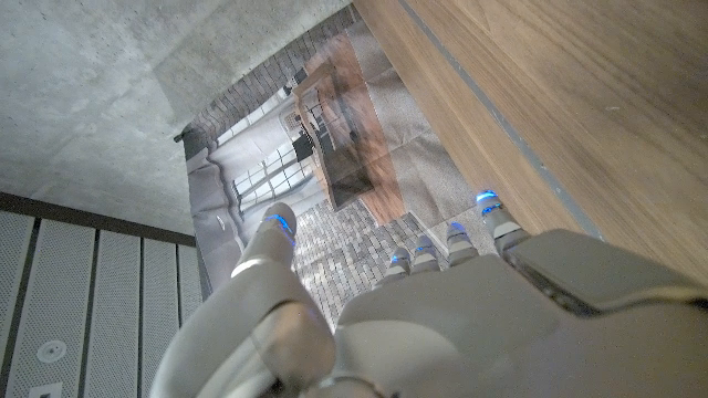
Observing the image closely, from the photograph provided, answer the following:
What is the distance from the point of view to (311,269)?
651 millimetres

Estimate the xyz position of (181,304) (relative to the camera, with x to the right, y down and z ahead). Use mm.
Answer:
(-1014, 502, 1435)

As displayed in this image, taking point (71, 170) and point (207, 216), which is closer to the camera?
point (207, 216)

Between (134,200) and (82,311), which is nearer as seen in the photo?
(82,311)

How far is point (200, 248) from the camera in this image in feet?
2.716

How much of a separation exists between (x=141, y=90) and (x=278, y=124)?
1.739 ft

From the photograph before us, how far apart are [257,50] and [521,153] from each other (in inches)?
38.17

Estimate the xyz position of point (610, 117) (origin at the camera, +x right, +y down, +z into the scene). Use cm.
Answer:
(15.5, -5.2, 15.0)

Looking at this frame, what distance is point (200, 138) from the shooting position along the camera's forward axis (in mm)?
975

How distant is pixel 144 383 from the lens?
1.140 metres

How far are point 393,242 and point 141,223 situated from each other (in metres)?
1.591

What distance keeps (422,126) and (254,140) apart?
560mm

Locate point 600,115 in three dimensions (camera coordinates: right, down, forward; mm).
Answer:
(154, -56, 155)

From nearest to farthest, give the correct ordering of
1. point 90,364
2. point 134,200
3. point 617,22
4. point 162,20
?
1. point 617,22
2. point 162,20
3. point 90,364
4. point 134,200

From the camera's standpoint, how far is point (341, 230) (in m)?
0.641

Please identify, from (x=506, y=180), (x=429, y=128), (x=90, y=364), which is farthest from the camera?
(x=90, y=364)

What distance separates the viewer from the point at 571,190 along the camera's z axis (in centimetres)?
21.6

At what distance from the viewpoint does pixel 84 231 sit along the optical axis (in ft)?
3.914

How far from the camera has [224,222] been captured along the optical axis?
809 mm

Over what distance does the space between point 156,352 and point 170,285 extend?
12.98 inches

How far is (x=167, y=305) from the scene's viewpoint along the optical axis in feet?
4.489

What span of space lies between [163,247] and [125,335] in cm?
48.5

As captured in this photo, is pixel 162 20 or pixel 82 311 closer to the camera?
pixel 162 20
